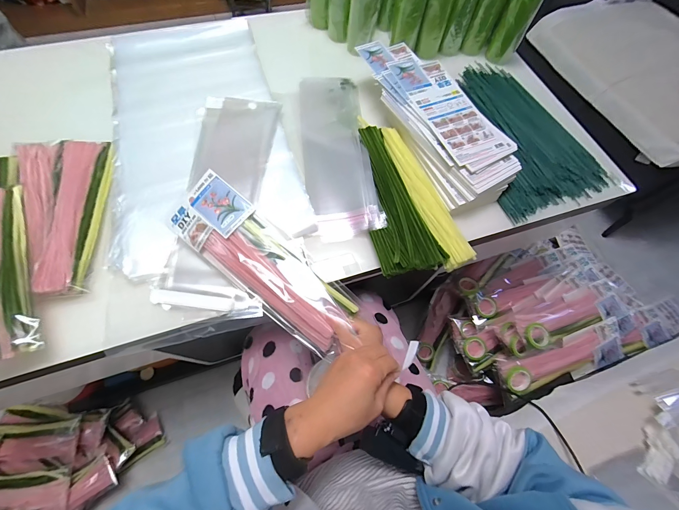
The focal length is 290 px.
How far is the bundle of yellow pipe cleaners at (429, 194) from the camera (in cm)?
53.9
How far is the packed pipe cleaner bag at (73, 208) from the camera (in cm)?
49.1
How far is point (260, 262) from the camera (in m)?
0.416
